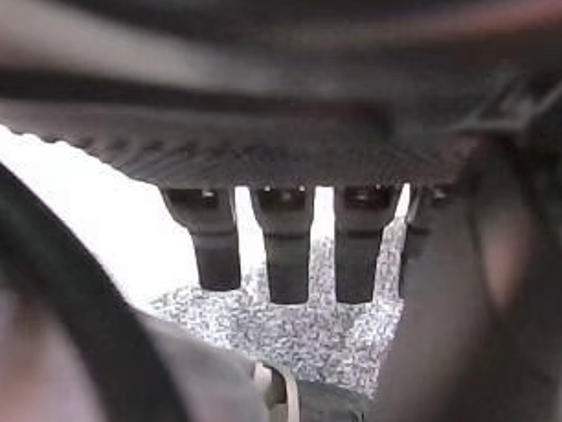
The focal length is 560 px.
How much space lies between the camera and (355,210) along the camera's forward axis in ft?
0.395

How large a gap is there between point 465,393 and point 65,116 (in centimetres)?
5.8

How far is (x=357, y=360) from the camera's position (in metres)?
0.524

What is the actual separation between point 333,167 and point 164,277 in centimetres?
47.6

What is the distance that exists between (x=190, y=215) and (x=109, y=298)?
0.049 meters

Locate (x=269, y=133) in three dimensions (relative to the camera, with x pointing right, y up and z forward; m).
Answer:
(-0.001, 0.009, 0.068)

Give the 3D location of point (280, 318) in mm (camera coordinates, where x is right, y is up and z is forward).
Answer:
(-1, -107, 545)

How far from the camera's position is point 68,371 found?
0.072 meters

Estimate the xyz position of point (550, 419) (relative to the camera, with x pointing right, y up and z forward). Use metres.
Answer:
(0.028, -0.022, 0.053)

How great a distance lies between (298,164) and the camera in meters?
0.075

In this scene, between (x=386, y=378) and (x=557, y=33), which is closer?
(x=557, y=33)

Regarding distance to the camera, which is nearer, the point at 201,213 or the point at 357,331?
the point at 201,213

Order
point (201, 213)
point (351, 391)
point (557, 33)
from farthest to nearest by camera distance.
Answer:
point (351, 391), point (201, 213), point (557, 33)

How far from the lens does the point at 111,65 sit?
0.207 ft

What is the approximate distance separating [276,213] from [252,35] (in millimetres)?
80

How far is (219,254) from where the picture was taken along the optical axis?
0.147 meters

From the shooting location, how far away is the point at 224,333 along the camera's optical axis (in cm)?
53.8

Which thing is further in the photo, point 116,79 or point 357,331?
point 357,331

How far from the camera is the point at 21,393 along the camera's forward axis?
7.1 centimetres

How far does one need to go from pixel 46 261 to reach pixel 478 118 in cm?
5.7

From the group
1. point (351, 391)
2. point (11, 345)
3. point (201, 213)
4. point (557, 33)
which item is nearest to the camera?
point (557, 33)

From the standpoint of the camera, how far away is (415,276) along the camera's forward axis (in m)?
0.075
